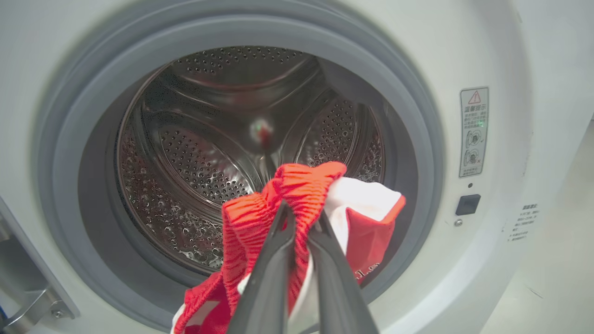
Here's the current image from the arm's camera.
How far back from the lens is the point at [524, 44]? 14.9 centimetres
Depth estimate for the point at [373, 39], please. 14.5 centimetres
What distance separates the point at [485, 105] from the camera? 17.5 centimetres
